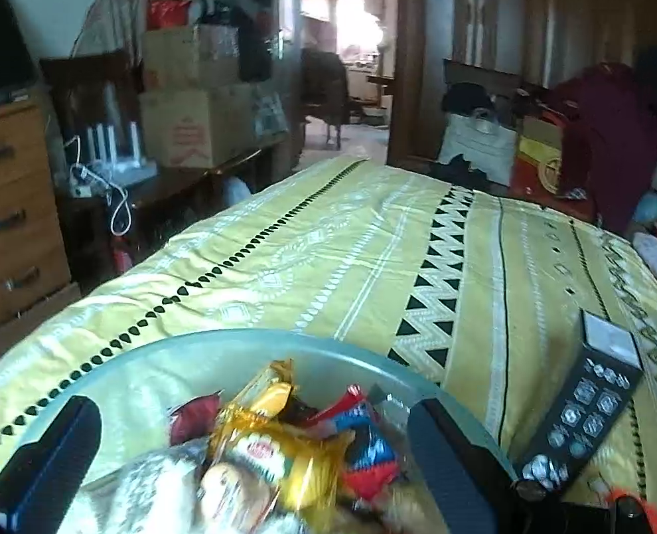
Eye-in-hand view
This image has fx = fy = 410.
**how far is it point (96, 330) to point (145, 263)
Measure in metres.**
About 0.19 m

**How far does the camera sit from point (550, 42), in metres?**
About 1.59 m

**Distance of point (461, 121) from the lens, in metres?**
About 1.74 m

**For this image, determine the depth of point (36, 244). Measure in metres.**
About 0.90 m

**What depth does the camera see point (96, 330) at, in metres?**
About 0.46 m

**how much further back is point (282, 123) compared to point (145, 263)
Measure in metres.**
About 1.40 m

